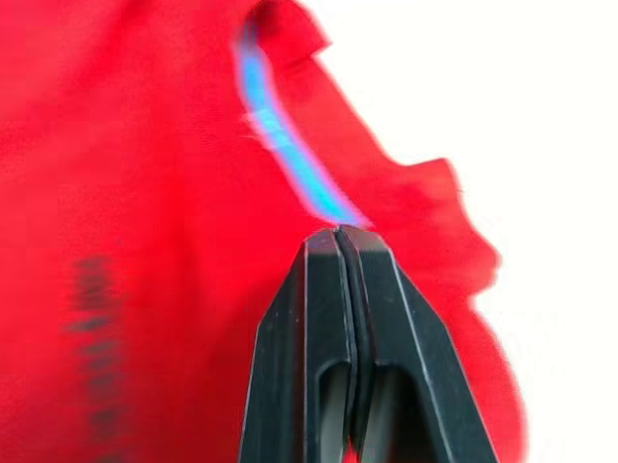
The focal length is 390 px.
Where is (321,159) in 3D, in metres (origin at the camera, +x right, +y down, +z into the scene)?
(0.005, -0.025, 0.136)

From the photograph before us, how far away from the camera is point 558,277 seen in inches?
5.47

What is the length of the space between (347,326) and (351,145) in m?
0.095

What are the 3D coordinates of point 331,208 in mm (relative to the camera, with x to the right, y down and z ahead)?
(7, -7, 125)

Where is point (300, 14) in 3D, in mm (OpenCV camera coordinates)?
(-4, -93, 165)

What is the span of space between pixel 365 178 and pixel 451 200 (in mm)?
31

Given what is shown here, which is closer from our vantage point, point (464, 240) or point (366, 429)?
point (366, 429)

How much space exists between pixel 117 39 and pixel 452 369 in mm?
164

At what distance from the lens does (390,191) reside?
0.430 feet

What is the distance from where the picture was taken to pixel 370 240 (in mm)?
78

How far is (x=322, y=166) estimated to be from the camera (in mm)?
134

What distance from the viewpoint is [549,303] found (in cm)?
13.0

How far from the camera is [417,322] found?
0.063 metres

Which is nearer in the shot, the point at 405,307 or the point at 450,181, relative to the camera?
the point at 405,307

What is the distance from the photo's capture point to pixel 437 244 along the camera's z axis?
0.123 metres

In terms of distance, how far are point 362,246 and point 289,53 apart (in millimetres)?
114

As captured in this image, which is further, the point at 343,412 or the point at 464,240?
the point at 464,240

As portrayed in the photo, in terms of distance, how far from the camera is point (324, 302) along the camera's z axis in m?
0.063

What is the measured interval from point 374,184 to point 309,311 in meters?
0.080

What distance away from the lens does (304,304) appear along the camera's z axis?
6.3 centimetres

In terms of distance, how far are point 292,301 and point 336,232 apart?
0.077ft
